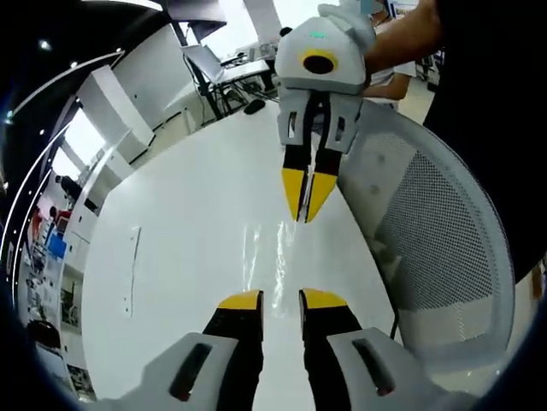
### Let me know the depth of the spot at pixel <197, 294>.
Approximately 301 millimeters.

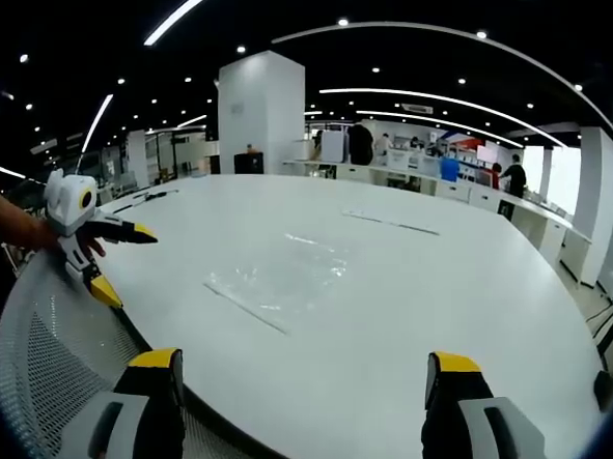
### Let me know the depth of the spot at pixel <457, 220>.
Approximately 675 millimeters.

